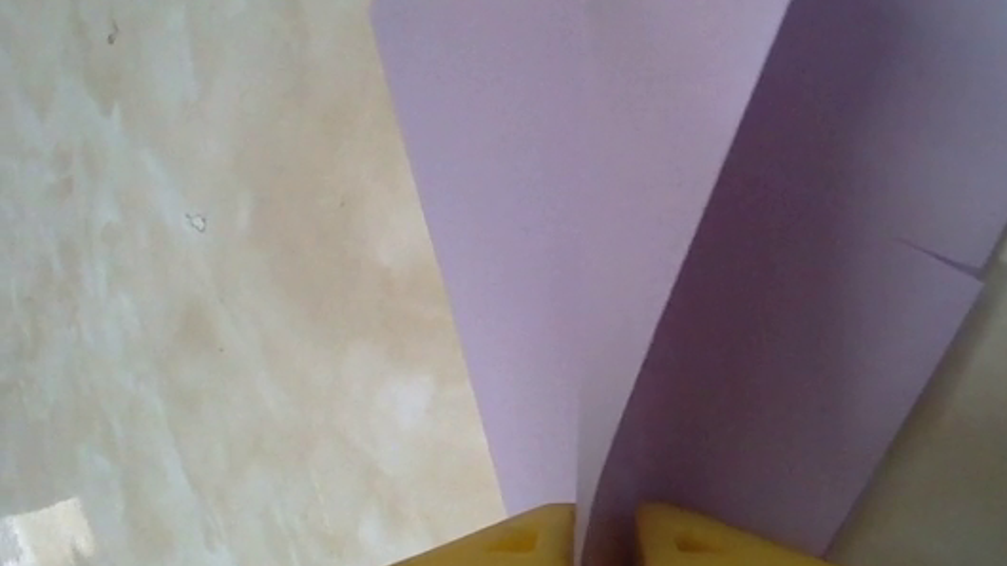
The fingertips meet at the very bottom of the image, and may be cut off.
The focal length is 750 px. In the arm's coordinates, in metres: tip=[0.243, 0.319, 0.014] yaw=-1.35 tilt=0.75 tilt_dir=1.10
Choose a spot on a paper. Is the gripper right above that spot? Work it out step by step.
Paper: pixel (738, 63)
Where the gripper would land: (609, 543)
Offset right in the image ≈ 0.018 m
Offset up in the image ≈ 0.056 m
Image right, in the arm's axes = (cos(yaw), sin(yaw)) = (cos(-1.35), sin(-1.35)) = (0.219, -0.976)
Image up, in the arm's axes = (-sin(yaw), cos(yaw)) = (0.976, 0.219)
Move = offset right * image right + offset up * image up = 0.018 * (0.219, -0.976) + 0.056 * (0.976, 0.219) = (0.059, -0.005) m
Target = tip + move = (0.243, 0.319) + (0.059, -0.005) = (0.302, 0.314) m
Distance to move = sqrt(0.059^2 + (-0.005)^2) = 0.059 m
Lined up (within 0.02 m)? 0.059 >= 0.02, so no
